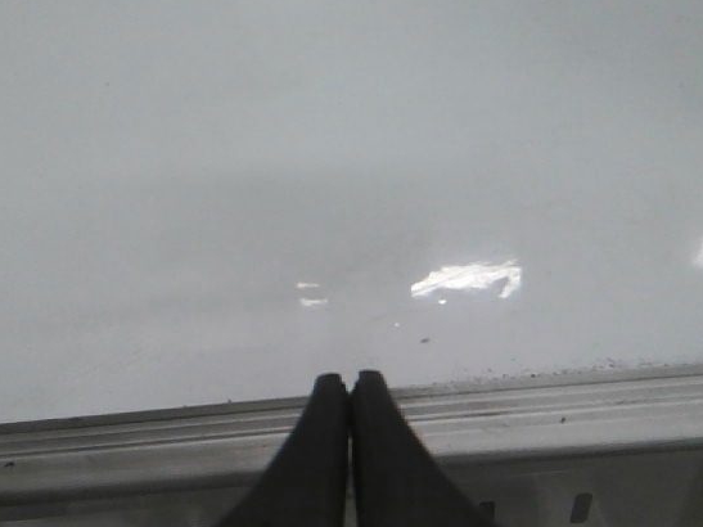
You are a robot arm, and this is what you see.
| the surface at (255,5) camera range (centimetres) | 16.5 |
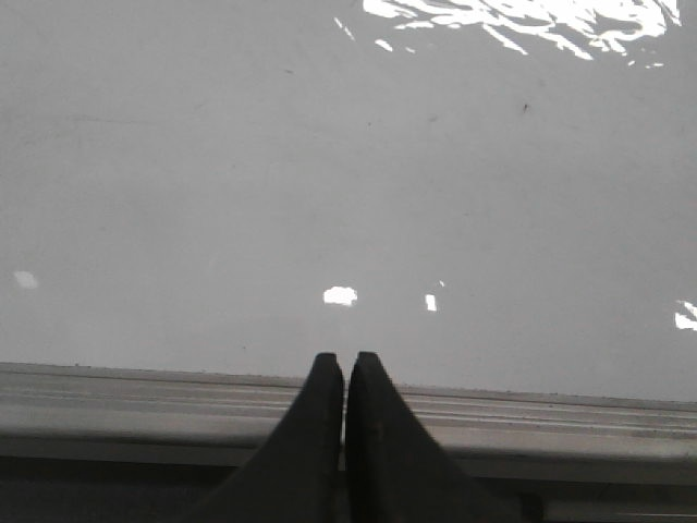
| the surface at (338,179) camera range (centimetres) | 17.1 |
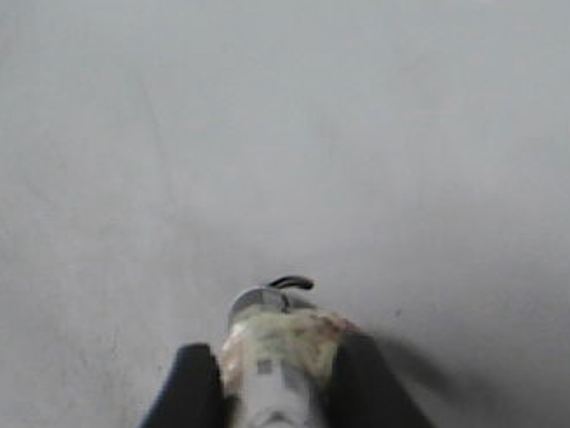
| the surface at (132,427) camera range (centimetres) | 24.0 |
